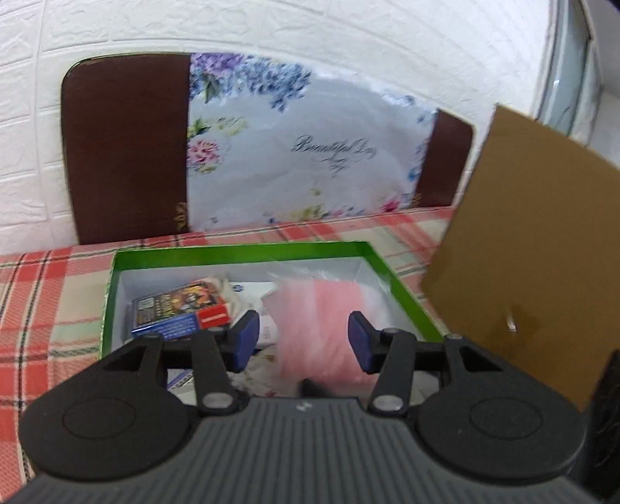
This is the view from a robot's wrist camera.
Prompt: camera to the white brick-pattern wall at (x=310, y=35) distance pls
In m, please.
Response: 0.331 meters.

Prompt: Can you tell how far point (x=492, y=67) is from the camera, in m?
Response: 0.537 meters.

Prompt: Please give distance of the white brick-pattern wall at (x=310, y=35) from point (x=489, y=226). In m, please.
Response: 0.349 meters.

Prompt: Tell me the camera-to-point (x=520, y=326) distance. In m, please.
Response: 0.226 meters.

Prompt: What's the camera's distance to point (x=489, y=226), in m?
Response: 0.271 meters.

